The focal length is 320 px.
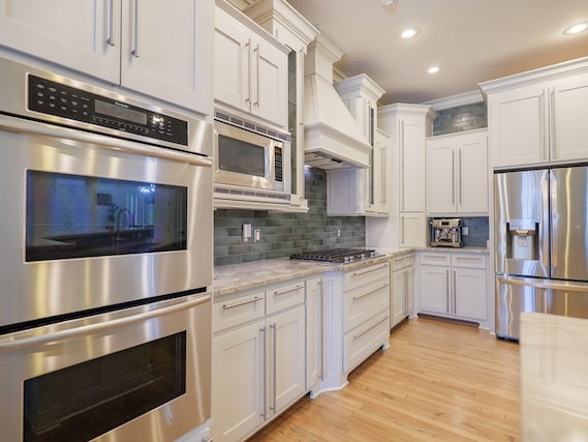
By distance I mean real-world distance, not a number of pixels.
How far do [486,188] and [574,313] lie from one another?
156cm

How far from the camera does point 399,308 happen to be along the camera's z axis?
12.3 ft

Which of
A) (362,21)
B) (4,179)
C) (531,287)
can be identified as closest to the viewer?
(4,179)

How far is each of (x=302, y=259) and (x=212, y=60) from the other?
68.1 inches

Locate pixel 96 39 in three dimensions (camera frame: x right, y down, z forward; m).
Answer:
(-0.61, -0.56, 0.98)

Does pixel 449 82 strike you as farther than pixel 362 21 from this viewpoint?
Yes

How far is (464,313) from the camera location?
12.8 feet

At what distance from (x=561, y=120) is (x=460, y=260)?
1756 millimetres

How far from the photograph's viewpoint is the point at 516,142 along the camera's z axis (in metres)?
3.45

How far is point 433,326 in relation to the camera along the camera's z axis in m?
3.89

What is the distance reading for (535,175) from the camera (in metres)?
3.27

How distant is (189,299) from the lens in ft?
4.03

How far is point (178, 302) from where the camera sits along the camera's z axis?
1.18m

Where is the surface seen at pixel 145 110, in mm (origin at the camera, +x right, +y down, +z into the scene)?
(-508, -377, 1088)

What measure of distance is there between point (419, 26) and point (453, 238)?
101 inches

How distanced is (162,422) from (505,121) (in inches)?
160

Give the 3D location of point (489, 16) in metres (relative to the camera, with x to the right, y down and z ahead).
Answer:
(1.66, -1.74, 2.75)

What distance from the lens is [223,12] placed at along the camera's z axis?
5.98ft

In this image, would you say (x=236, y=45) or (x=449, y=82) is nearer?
(x=236, y=45)

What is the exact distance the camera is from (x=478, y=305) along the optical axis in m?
3.82

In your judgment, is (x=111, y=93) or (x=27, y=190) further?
(x=111, y=93)

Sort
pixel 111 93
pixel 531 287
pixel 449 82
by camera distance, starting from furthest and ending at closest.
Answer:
pixel 449 82 > pixel 531 287 > pixel 111 93

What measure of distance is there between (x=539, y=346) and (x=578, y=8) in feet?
10.5
